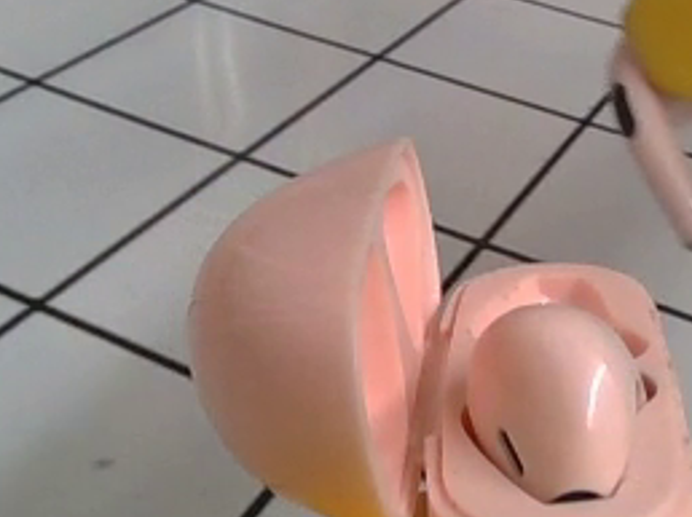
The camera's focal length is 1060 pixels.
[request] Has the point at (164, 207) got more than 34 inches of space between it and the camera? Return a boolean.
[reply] False
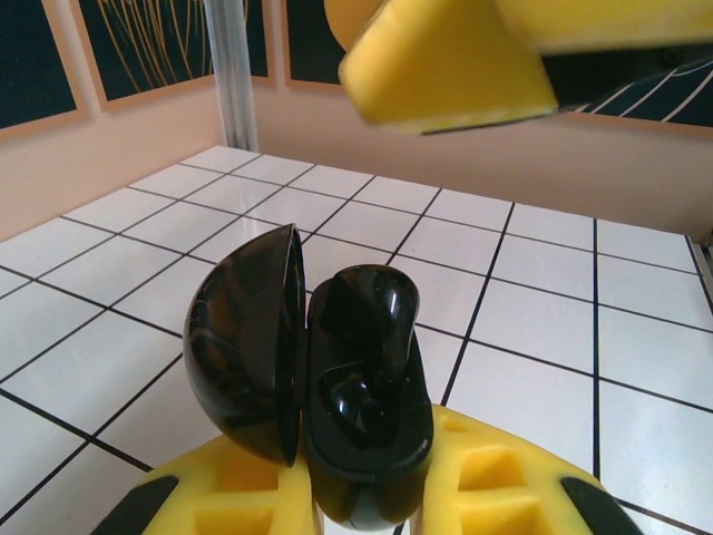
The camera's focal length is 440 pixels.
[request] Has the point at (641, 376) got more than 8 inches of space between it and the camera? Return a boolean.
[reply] True
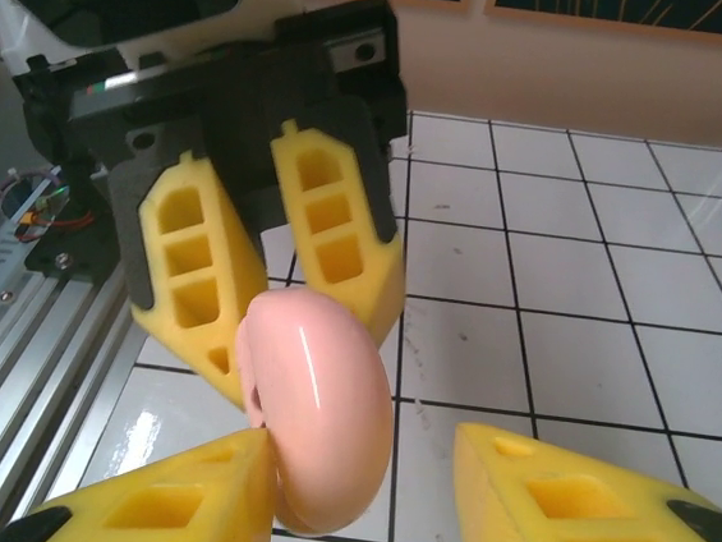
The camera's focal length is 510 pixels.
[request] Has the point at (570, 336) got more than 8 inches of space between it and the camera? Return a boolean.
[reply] True
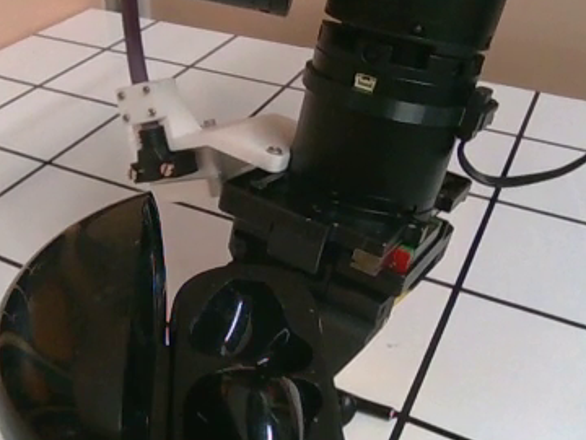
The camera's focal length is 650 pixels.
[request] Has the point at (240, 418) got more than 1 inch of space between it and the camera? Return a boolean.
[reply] True
